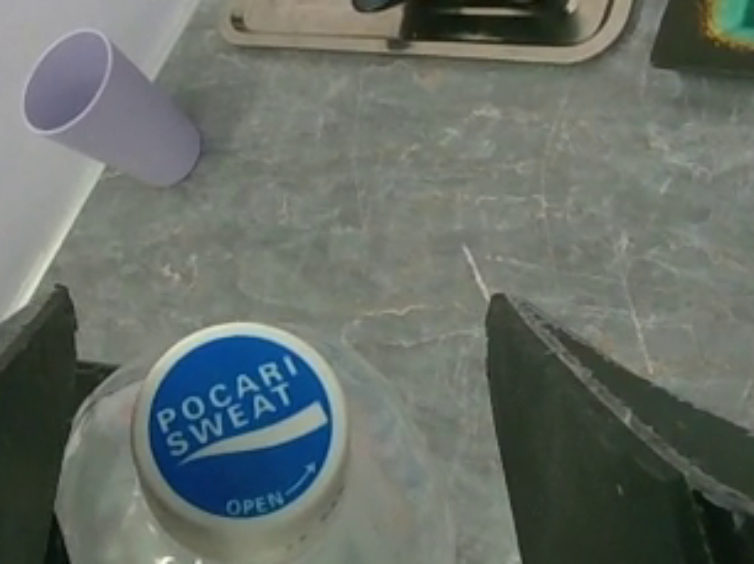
If the goal is to get the lilac cup located at 92,104 nearer the photo's vertical midline, should I tap its left or right side?

left

Standing equally far from each, which of the round blue-and-white plastic cap located at 240,412 or the lilac cup located at 92,104 would call for the shorter focal length to fill the shot?

the lilac cup

Someone behind the camera is looking at the round blue-and-white plastic cap located at 240,412. Which way should they turn their head to see the lilac cup located at 92,104, left or right?

left

Suppose the round blue-and-white plastic cap located at 240,412 and the lilac cup located at 92,104 traded containers that were each made to measure. Which would end up with spare room, the round blue-and-white plastic cap located at 240,412 or the lilac cup located at 92,104?

the round blue-and-white plastic cap

Would it be a mistake to say the lilac cup located at 92,104 is farther from the camera than the round blue-and-white plastic cap located at 240,412?

no

